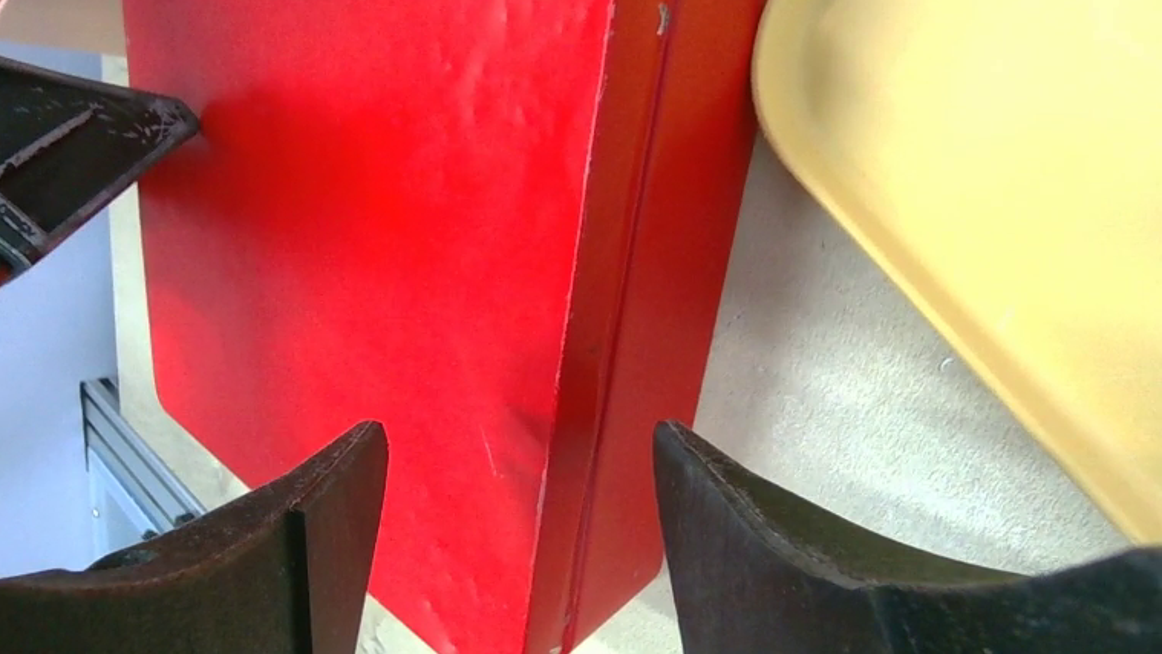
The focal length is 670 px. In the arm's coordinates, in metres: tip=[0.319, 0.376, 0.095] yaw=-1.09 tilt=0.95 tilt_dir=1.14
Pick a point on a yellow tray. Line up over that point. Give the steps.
Yellow tray: pixel (960, 100)
Going straight down, the gripper lands at: (533, 427)
Gap right in the picture ~ 0.068 m
Gap up in the picture ~ 0.074 m
Picture right, in the arm's axes = (cos(yaw), sin(yaw)) = (cos(-1.09), sin(-1.09)) = (0.462, -0.887)
Picture up, in the arm's axes = (-sin(yaw), cos(yaw)) = (0.887, 0.462)
Move = gap right * picture right + gap up * picture up = 0.068 * (0.462, -0.887) + 0.074 * (0.887, 0.462) = (0.097, -0.026) m
Target = tip + move = (0.319, 0.376) + (0.097, -0.026) = (0.416, 0.350) m
Distance to move = sqrt(0.097**2 + (-0.026)**2) = 0.100 m
Lined up before moving (within 0.02 m)? 0.100 >= 0.02, so no
